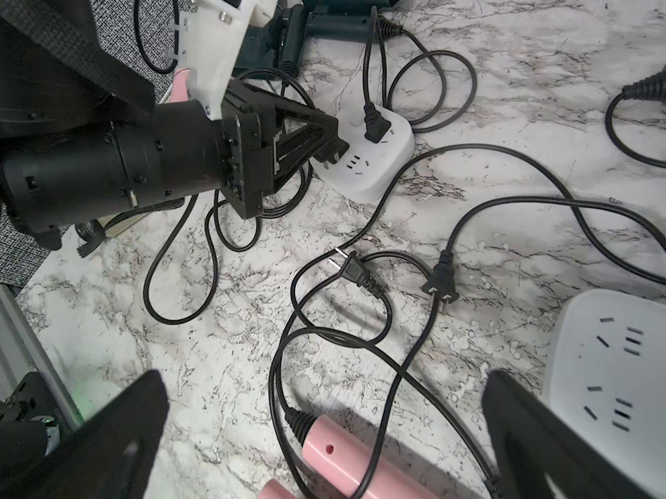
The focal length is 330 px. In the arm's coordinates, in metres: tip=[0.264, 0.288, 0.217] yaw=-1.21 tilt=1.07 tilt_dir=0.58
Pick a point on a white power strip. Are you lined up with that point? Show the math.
White power strip: at (369, 164)
Going straight down, the gripper lands at: (423, 417)
Error right in the image ≈ -0.020 m
Error up in the image ≈ 0.214 m
Image right, in the arm's axes = (cos(yaw), sin(yaw)) = (cos(-1.21), sin(-1.21)) = (0.353, -0.936)
Image up, in the arm's axes = (-sin(yaw), cos(yaw)) = (0.936, 0.353)
Move = error right · image right + error up · image up = -0.020 · (0.353, -0.936) + 0.214 · (0.936, 0.353) = (0.193, 0.094) m
New position = tip + move = (0.264, 0.288) + (0.193, 0.094) = (0.457, 0.382) m
Distance to move = √(0.193² + 0.094²) = 0.215 m
Lined up (within 0.02 m)? 0.215 ≥ 0.02, so no
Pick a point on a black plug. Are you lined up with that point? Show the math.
Black plug: at (441, 286)
Going straight down, the gripper lands at: (423, 417)
Error right in the image ≈ 0.030 m
Error up in the image ≈ 0.089 m
Image right, in the arm's axes = (cos(yaw), sin(yaw)) = (cos(-1.21), sin(-1.21)) = (0.353, -0.936)
Image up, in the arm's axes = (-sin(yaw), cos(yaw)) = (0.936, 0.353)
Move = error right · image right + error up · image up = 0.030 · (0.353, -0.936) + 0.089 · (0.936, 0.353) = (0.094, 0.003) m
New position = tip + move = (0.264, 0.288) + (0.094, 0.003) = (0.358, 0.291) m
Distance to move = √(0.094² + 0.003²) = 0.094 m
Lined up (within 0.02 m)? 0.094 ≥ 0.02, so no
